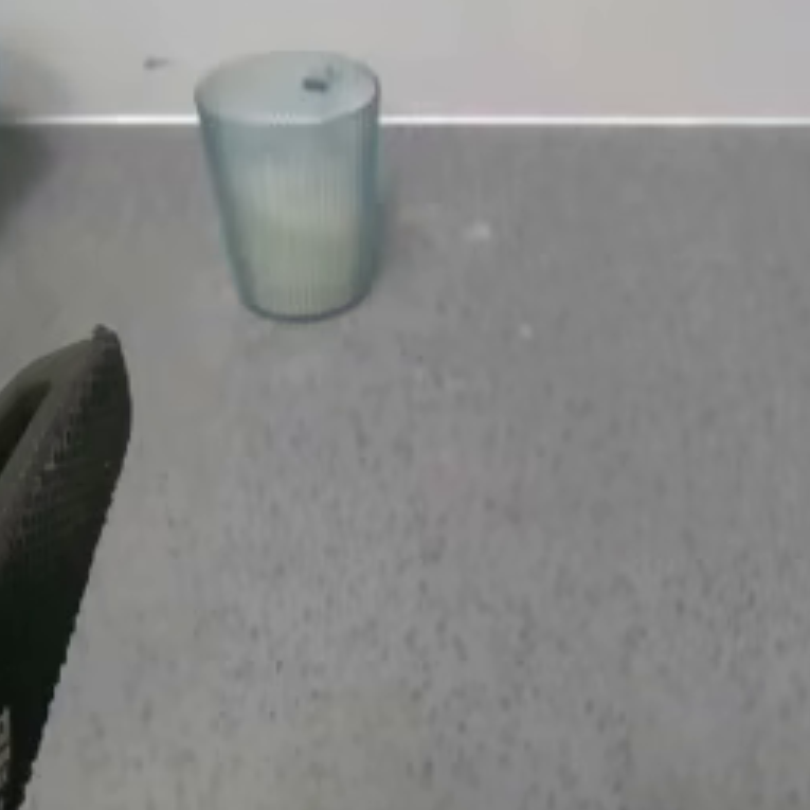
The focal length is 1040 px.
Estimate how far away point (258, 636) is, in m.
0.38
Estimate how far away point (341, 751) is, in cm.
34.5
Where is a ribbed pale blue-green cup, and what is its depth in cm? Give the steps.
Pixel: (312, 255)
Edges: (289, 52), (289, 319)
Size in the image = 319 - 52 = 267 px
True size ≈ 12.9 cm
Depth = focal length · true size / size in the image = 1040 · 12.9 / 267 = 50.2 cm
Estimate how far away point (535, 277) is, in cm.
55.1
